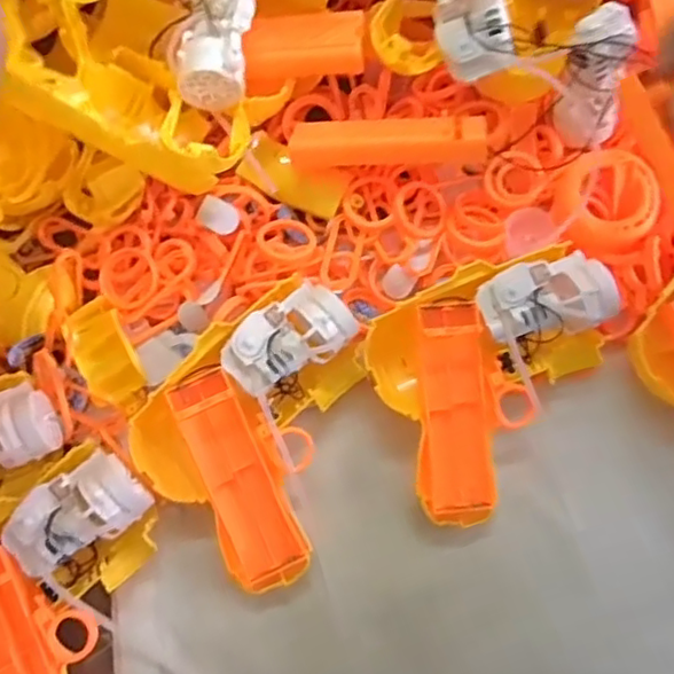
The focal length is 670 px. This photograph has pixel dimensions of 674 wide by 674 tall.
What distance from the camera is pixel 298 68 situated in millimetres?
381

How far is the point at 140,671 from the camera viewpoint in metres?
0.35

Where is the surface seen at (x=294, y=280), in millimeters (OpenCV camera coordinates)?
(-24, -31, 372)

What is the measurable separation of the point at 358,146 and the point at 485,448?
180 millimetres

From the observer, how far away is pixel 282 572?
1.152 feet

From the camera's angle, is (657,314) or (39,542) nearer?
(39,542)

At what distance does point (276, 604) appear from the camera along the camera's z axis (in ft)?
1.18

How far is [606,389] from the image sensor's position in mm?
381

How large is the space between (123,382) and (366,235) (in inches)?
6.33

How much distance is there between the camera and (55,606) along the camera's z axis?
1.108 ft

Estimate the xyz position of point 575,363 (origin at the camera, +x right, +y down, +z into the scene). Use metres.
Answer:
(0.135, 0.015, 0.382)

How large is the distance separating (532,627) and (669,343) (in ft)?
0.55

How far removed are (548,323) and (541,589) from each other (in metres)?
0.14

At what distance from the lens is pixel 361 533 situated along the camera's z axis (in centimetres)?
36.4

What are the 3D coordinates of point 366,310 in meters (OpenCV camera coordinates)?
(0.017, -0.016, 0.402)

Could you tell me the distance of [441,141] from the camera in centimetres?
36.6

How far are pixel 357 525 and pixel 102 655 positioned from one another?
0.15 metres

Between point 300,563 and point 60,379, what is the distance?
6.52 inches

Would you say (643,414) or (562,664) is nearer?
(562,664)

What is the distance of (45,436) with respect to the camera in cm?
35.3

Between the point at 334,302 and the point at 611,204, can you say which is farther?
the point at 611,204
